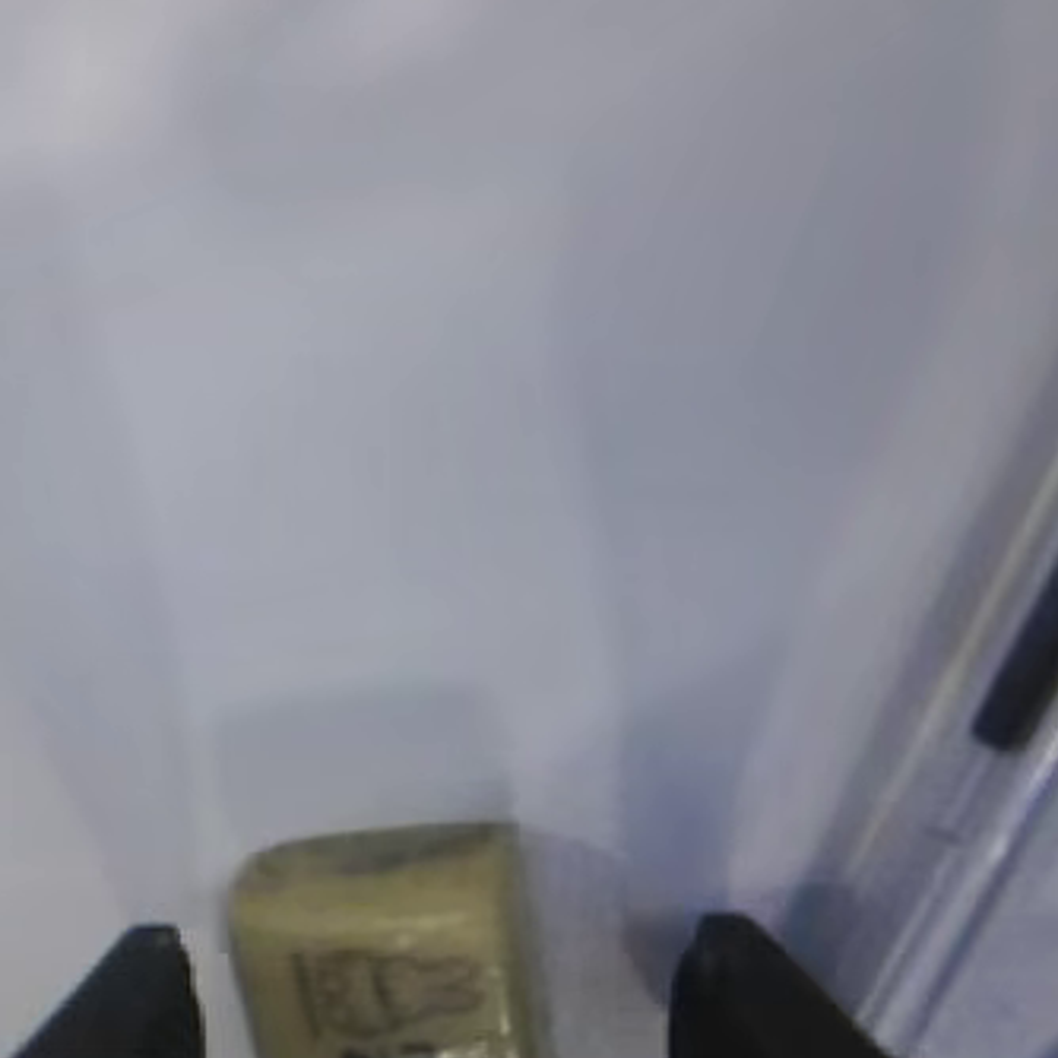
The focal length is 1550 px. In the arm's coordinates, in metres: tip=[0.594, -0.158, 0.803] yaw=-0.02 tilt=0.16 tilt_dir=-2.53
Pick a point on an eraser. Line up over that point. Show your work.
Eraser: at (394, 1027)
Spot straight below the gripper: (422, 966)
Gap right in the image: about -0.002 m
Gap up in the image: about -0.003 m
Image right, in the arm's axes = (cos(yaw), sin(yaw)) = (cos(-0.02), sin(-0.02)) = (1.000, -0.020)
Image up, in the arm's axes = (-sin(yaw), cos(yaw)) = (0.020, 1.000)
Move = gap right * image right + gap up * image up = -0.002 * (1.000, -0.020) + (-0.003) * (0.020, 1.000) = (-0.002, -0.003) m
Target = tip + move = (0.594, -0.158) + (-0.002, -0.003) = (0.592, -0.161) m
Length of the move = sqrt((-0.002)^2 + (-0.003)^2) = 0.004 m
Lined up to begin with (within 0.02 m)? 0.004 < 0.02, so yes
